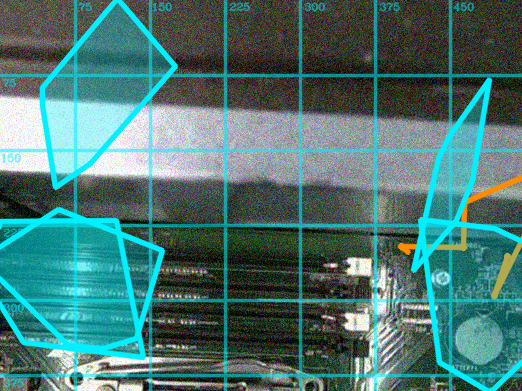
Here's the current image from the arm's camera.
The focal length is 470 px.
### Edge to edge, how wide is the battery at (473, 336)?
Somewhere near 2.3 centimeters.

